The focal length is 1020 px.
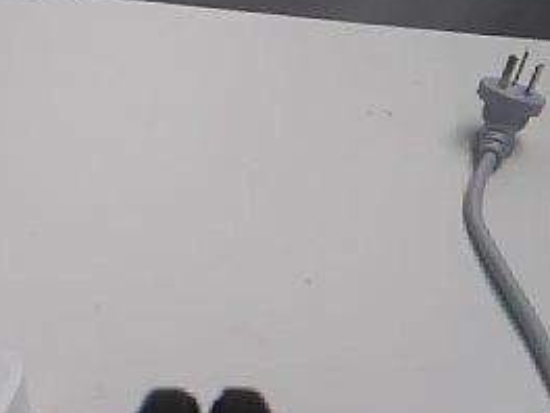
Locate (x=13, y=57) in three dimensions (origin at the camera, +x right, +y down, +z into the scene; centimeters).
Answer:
(-15.6, -8.9, 60.4)

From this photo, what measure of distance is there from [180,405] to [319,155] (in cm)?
42.3

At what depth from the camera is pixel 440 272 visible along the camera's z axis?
453 mm

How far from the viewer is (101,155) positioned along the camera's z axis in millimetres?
514

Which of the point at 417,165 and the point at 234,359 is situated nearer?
the point at 234,359

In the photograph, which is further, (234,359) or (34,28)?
(34,28)

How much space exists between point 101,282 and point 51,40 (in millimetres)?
250

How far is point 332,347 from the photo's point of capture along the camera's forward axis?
1.327ft

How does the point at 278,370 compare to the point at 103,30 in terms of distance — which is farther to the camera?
the point at 103,30

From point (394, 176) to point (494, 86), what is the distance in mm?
73

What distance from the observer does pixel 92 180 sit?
1.621ft

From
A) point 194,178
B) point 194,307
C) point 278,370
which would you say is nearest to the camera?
point 278,370

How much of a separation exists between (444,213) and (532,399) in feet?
0.408

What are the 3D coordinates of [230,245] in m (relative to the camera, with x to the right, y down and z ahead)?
(-0.020, 0.017, 0.457)

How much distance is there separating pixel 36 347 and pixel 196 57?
27.8 centimetres

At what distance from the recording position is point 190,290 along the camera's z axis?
427mm

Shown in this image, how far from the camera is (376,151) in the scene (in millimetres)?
539

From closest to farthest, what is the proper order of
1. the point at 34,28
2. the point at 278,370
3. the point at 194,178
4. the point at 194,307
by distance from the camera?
the point at 278,370 < the point at 194,307 < the point at 194,178 < the point at 34,28

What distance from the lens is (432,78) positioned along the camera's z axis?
2.033 ft

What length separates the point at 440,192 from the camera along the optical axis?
1.667 ft

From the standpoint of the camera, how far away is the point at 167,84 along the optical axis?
23.09 inches

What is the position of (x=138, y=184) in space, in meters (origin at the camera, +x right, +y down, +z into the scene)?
(-0.066, -0.011, 0.494)

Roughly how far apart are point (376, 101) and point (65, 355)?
0.270m
